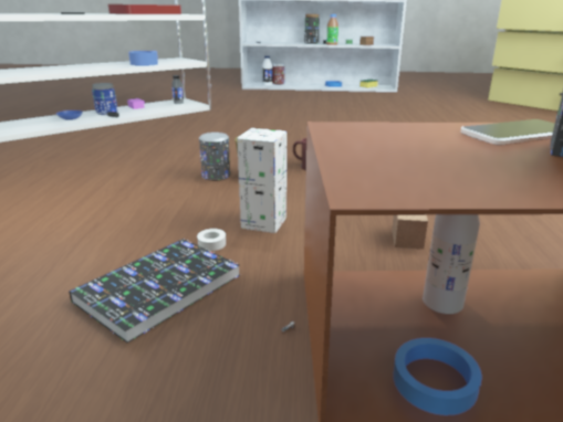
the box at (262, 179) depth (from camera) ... 85.4 centimeters.
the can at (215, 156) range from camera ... 113.0 centimeters.
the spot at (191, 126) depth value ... 168.5 centimeters.
